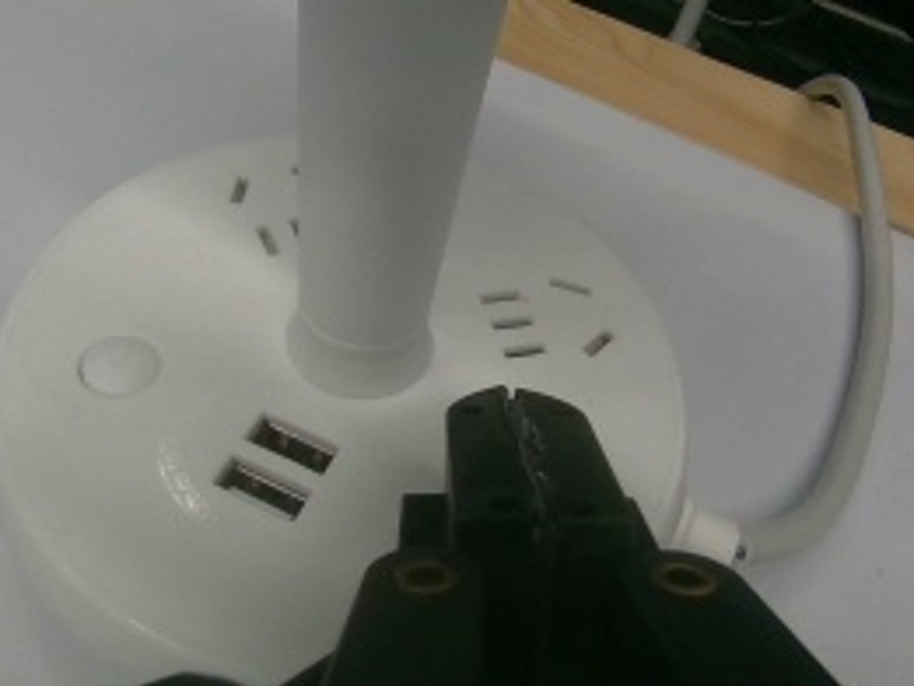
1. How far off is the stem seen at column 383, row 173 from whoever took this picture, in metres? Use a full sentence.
From the viewpoint of this photo, the stem seen at column 383, row 173 is 0.076 metres away.
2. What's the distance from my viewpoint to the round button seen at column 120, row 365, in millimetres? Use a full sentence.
Looking through the camera, the round button seen at column 120, row 365 is about 119 millimetres away.
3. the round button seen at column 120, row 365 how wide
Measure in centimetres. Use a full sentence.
The width across the round button seen at column 120, row 365 works out to 1.2 centimetres.
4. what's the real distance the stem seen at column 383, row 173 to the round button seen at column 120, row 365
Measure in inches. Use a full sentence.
Between the stem seen at column 383, row 173 and the round button seen at column 120, row 365, the distance is 2.5 inches.
